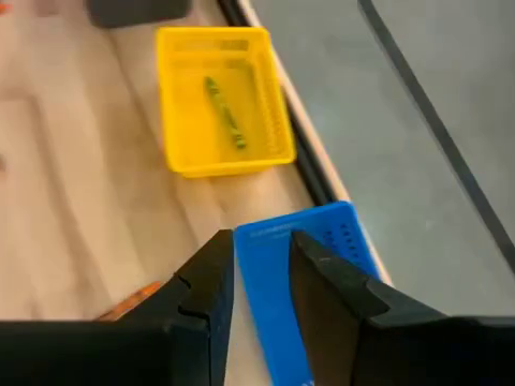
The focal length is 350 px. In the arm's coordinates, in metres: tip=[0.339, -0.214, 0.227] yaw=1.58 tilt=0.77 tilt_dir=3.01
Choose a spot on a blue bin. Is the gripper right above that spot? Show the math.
Blue bin: pixel (265, 277)
Going straight down, the gripper lands at: (214, 309)
Error right in the picture: about 0.047 m
Error up in the picture: about 0.031 m
Picture right, in the arm's axes = (cos(yaw), sin(yaw)) = (cos(1.58), sin(1.58)) = (-0.009, 1.000)
Picture up, in the arm's axes = (-sin(yaw), cos(yaw)) = (-1.000, -0.009)
Move = error right * picture right + error up * picture up = 0.047 * (-0.009, 1.000) + 0.031 * (-1.000, -0.009) = (-0.031, 0.047) m
Target = tip + move = (0.339, -0.214) + (-0.031, 0.047) = (0.308, -0.167) m
Length of the move = sqrt((-0.031)^2 + 0.047^2) = 0.056 m
Lined up (within 0.02 m)? 0.056 >= 0.02, so no
